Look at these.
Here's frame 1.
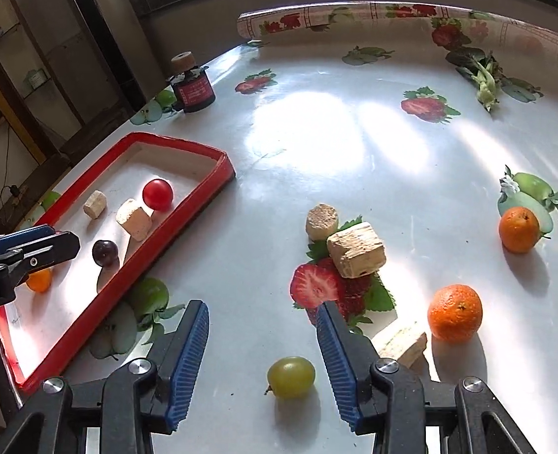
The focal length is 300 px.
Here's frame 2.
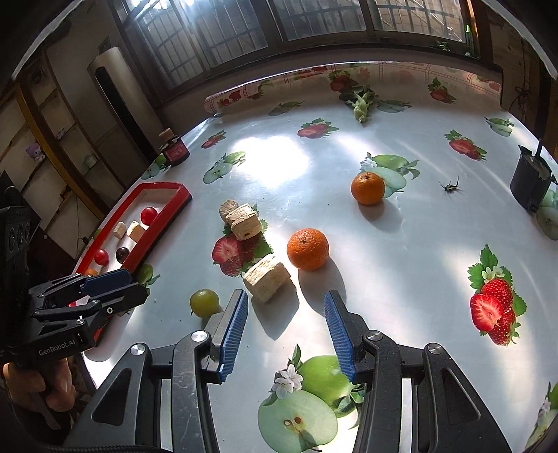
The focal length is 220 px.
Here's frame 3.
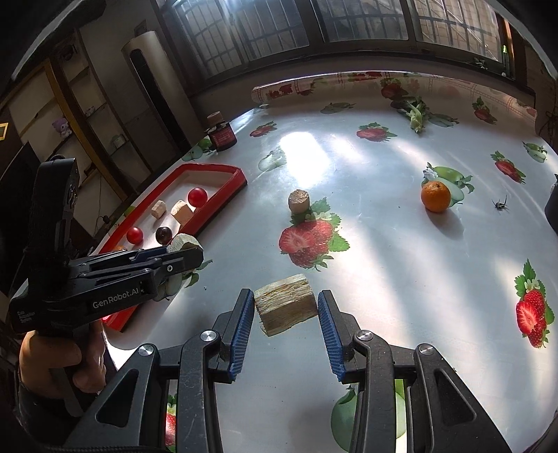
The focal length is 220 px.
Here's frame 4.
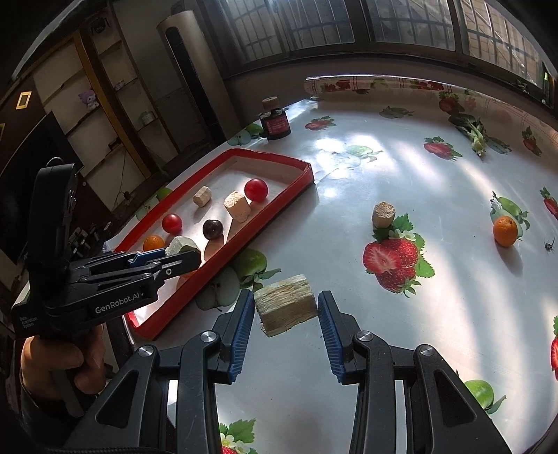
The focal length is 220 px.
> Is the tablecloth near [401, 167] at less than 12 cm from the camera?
No.
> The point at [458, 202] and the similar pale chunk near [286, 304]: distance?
Around 25.5 cm.
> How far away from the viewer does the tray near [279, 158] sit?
Around 31.5 cm.
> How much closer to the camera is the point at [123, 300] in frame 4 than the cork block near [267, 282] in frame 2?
7.3 cm.
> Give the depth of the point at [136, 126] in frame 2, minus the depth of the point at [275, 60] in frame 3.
19.7 cm.
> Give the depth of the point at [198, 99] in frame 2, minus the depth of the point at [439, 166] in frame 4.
119.1 cm.
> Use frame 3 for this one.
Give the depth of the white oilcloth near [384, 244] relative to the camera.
Around 19.4 cm.
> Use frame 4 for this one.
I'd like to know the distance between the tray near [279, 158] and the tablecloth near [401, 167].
Around 18.7 cm.
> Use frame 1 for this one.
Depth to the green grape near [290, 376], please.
Around 15.4 cm.
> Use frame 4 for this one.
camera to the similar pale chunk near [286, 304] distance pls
Around 11.2 cm.
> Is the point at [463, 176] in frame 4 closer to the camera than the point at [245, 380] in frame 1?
No.
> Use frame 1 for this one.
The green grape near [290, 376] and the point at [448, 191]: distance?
Around 20.0 cm.
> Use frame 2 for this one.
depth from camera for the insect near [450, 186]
Around 19.1 cm.
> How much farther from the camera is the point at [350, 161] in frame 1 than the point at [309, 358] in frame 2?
14.2 cm.
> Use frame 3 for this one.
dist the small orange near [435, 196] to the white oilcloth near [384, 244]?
Around 8.1 cm.
